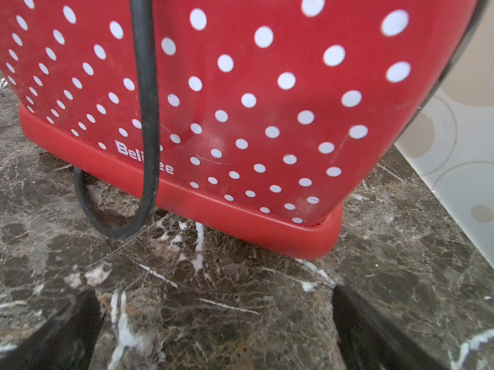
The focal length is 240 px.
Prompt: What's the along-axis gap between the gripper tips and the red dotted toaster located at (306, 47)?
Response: 2.5 centimetres

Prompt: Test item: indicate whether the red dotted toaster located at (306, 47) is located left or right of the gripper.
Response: right

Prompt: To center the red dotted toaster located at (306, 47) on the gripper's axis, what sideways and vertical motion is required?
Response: right by 3.0 centimetres and up by 8.5 centimetres

